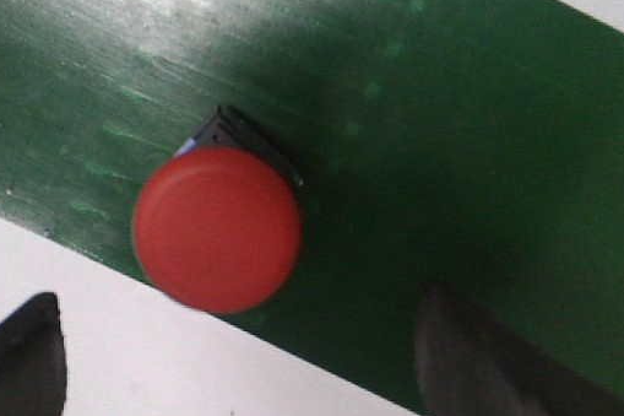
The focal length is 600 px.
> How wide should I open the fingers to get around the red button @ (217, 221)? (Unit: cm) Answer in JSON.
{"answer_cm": 4.0}
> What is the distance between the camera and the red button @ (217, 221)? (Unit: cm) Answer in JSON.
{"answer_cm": 14.3}
